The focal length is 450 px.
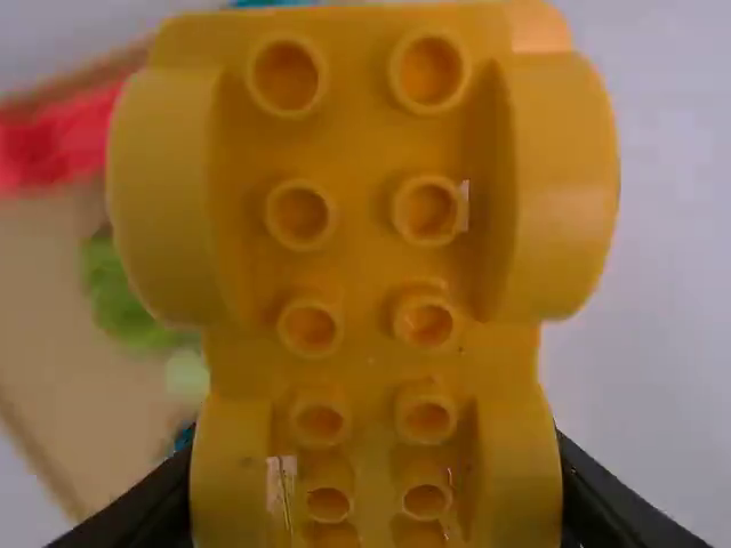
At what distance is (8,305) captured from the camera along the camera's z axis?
0.24m

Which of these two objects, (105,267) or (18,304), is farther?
(18,304)

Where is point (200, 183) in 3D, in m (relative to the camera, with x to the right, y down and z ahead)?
(-0.021, -0.011, 0.053)

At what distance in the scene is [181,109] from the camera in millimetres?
54

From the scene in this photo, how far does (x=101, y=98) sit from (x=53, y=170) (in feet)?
0.13

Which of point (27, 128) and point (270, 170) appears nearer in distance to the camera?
point (270, 170)

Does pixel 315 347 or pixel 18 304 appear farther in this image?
pixel 18 304

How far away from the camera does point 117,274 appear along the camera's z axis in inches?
8.12

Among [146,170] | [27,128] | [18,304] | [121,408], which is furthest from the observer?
[121,408]

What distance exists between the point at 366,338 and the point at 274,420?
0.069 ft

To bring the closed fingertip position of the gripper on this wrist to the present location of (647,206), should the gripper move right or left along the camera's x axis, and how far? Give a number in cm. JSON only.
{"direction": "right", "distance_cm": 13.9}

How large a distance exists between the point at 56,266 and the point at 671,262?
325mm

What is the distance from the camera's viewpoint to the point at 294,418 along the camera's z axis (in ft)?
0.23

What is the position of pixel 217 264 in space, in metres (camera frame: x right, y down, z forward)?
(-0.020, -0.002, 0.056)

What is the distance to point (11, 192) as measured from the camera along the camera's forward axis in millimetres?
201

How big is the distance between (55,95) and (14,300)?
0.11 meters

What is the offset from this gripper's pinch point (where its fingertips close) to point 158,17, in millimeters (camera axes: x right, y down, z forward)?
(-97, -150, 101)

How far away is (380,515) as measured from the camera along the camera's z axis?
0.268 feet

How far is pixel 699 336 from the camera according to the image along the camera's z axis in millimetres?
250

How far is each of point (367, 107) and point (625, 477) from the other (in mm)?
310

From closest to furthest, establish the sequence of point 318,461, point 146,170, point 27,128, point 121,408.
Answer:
1. point 146,170
2. point 318,461
3. point 27,128
4. point 121,408

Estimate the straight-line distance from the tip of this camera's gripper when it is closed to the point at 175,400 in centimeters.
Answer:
20.3

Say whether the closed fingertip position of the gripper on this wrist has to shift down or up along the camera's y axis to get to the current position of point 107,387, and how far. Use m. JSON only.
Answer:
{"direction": "down", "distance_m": 0.028}

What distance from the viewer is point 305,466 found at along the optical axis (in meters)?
0.08

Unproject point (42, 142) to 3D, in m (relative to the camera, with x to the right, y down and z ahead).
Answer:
(-0.147, -0.060, 0.196)

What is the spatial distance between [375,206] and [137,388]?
0.25m

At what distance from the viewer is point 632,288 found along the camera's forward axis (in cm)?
24.1
